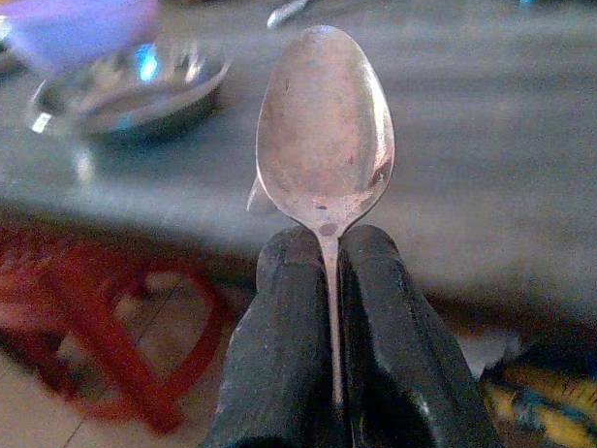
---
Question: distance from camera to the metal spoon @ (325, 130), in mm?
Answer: 125 millimeters

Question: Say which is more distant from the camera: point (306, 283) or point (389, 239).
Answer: point (389, 239)

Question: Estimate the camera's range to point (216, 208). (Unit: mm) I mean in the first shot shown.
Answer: 186 millimeters

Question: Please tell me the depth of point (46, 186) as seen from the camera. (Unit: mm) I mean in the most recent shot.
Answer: 229 millimeters

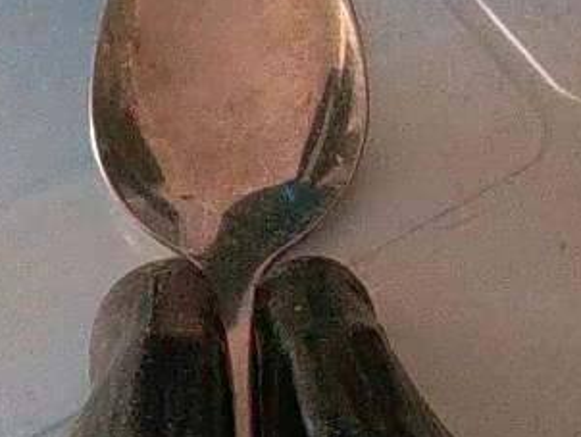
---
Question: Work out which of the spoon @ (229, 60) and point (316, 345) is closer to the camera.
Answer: point (316, 345)

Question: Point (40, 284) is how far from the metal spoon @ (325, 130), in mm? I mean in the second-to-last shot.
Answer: 497 millimeters

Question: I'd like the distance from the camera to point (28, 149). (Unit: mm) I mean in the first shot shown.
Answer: 268 millimeters

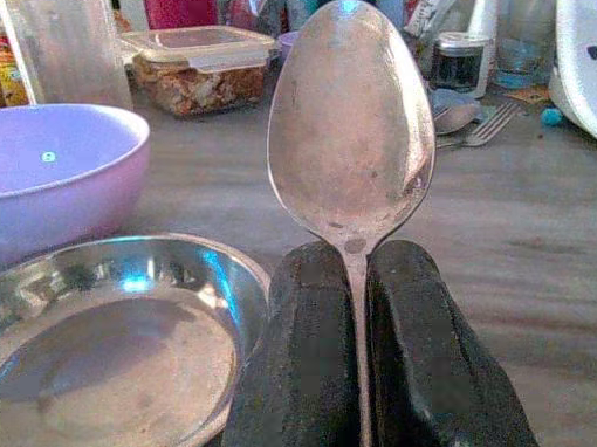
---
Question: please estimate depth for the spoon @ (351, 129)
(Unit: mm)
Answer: 124 millimeters

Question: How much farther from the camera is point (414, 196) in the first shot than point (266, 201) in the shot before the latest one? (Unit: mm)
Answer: 62 millimeters

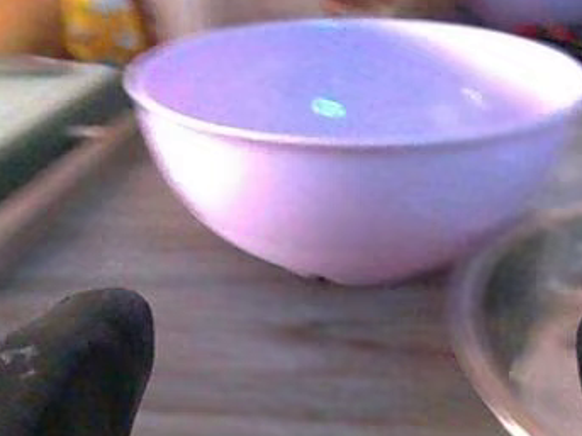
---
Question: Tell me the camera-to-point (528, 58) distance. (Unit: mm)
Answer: 242 millimeters

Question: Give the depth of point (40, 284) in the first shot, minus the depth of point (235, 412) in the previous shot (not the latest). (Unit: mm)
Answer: 423 millimeters

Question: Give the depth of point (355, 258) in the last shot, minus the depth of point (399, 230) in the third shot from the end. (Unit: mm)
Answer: 71 millimeters

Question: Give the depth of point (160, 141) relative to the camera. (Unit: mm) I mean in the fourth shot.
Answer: 195 millimeters

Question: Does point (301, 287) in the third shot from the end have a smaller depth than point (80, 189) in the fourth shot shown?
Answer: yes

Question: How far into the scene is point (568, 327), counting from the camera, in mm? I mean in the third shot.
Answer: 189 millimeters

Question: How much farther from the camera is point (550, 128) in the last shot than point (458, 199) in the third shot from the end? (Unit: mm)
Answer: 55 millimeters

